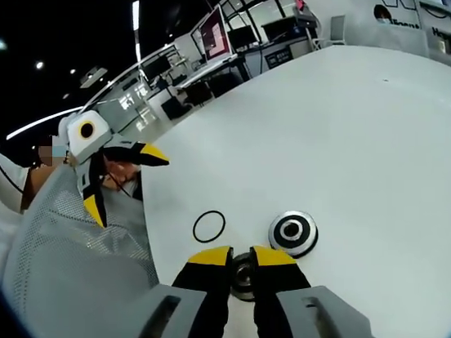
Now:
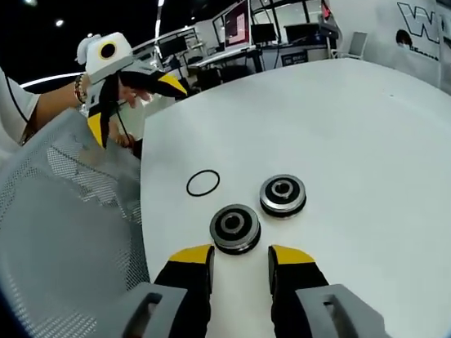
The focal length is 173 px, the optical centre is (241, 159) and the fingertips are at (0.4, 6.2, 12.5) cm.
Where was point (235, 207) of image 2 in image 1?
[245, 257]
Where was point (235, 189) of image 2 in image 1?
[243, 230]
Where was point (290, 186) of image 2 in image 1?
[299, 226]
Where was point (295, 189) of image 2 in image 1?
[305, 227]
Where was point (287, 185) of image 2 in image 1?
[296, 226]
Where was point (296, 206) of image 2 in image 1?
[309, 246]
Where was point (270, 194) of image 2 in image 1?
[280, 238]
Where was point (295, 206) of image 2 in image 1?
[308, 246]
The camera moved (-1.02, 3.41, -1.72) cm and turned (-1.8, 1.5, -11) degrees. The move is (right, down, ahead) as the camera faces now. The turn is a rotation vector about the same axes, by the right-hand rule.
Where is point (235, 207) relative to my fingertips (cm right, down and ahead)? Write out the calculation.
Same point in image 1: (245, 257)
Lens distortion: too large to triangulate
Depth ≈ 14.7 cm
Right of the camera = (x - centre x) × depth / focal length = (235 - 241) × 14.7 / 173 = -0.5 cm
Down from the camera = (y - centre y) × depth / focal length = (207 - 159) × 14.7 / 173 = 4.1 cm
Offset = (right, down, depth) - fingertips = (-0.5, 4.1, 14.7) - (0.4, 6.2, 12.5) = (-0.9, -2.1, 2.2) cm
Between the fingers? no
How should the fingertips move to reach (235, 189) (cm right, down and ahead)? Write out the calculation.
Same point in image 1: (243, 230)
Lens distortion: too large to triangulate
Depth ≈ 18.8 cm
Right of the camera = (x - centre x) × depth / focal length = (235 - 241) × 18.8 / 173 = -0.7 cm
Down from the camera = (y - centre y) × depth / focal length = (189 - 159) × 18.8 / 173 = 3.3 cm
Offset = (right, down, depth) - fingertips = (-0.7, 3.3, 18.8) - (0.4, 6.2, 12.5) = (-1.1, -2.9, 6.3) cm
Between the fingers? no
